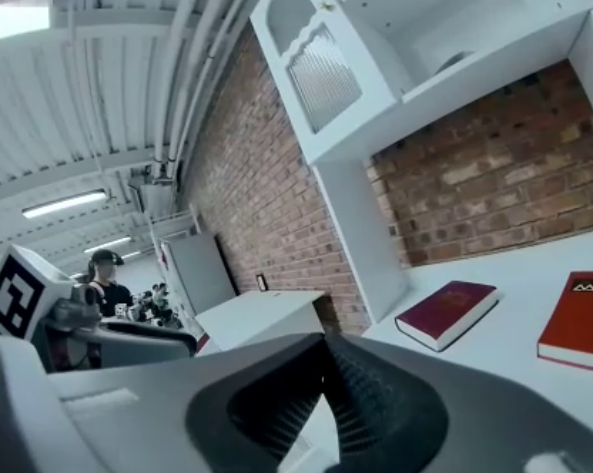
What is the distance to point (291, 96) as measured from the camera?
1.790ft

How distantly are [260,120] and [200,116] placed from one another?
3.722ft

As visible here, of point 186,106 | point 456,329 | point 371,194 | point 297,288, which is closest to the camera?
point 456,329

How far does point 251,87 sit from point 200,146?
3.988ft

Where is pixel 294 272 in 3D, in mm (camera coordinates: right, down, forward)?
(-16, 240, 1413)

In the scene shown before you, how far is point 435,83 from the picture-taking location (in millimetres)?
286

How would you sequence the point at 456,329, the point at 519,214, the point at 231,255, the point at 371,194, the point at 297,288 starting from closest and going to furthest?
the point at 456,329
the point at 519,214
the point at 371,194
the point at 297,288
the point at 231,255

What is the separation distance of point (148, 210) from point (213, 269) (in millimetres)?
2566

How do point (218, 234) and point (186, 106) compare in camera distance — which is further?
point (218, 234)

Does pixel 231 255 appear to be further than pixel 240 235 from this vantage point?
Yes

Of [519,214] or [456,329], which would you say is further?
[519,214]

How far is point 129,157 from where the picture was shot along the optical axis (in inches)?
93.81

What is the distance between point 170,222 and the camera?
112.82 inches

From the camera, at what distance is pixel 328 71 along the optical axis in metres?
0.444

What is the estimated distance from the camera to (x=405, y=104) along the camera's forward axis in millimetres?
353

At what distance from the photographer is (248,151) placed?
142.1cm

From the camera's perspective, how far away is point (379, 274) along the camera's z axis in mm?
633

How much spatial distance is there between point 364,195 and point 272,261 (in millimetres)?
1052

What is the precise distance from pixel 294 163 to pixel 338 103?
65.9cm

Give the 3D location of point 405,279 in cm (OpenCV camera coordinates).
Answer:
(38.6, 16.0, 70.1)

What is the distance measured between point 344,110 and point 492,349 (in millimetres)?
597

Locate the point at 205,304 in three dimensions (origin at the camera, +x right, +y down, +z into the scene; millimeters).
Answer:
(-963, 714, 2189)

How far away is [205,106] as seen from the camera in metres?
1.810
